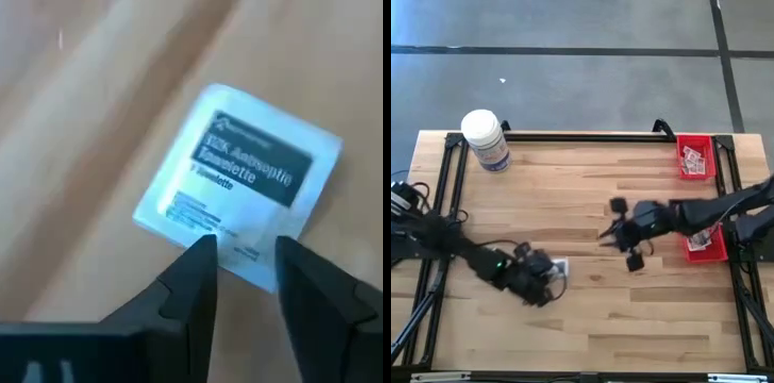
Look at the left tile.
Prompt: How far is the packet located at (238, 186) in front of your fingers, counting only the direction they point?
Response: The packet located at (238, 186): 1.1cm.

